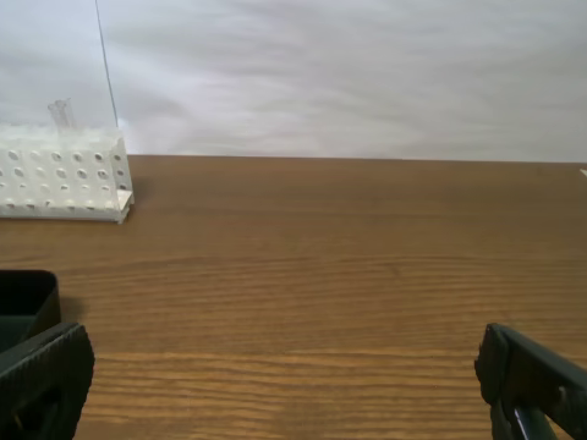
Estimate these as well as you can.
1. fingertips to the white rack at pixel 28,171, forward component along the approach axis only?
A. 32.5 cm
B. 15.0 cm
A.
2. teleop check: sideways distance from claw to the white rack at pixel 28,171?
A. left: 28.0 cm
B. right: 28.0 cm
A.
